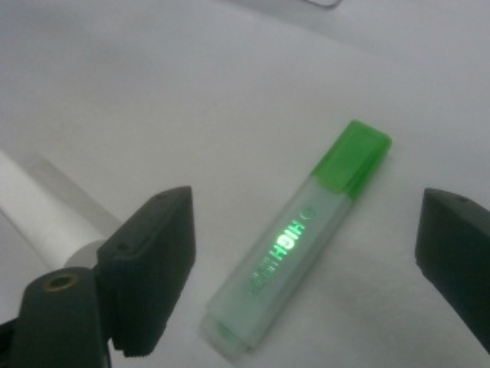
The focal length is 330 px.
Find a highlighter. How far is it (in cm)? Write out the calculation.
Location: (299, 230)
Opposite edges: (215, 347), (377, 131)
Span in the image = √((377 - 215)² + (347 - 131)²) = 270 px
Actual span ≈ 12.2 cm
Distance from the camera = focal length · actual span / span in the image = 330 · 12.2 / 270 = 14.9 cm
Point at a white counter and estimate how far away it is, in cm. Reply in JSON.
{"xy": [489, 92], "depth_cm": 18.4}
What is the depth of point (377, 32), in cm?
21.5
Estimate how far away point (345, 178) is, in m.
0.151
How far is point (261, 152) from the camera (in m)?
0.179
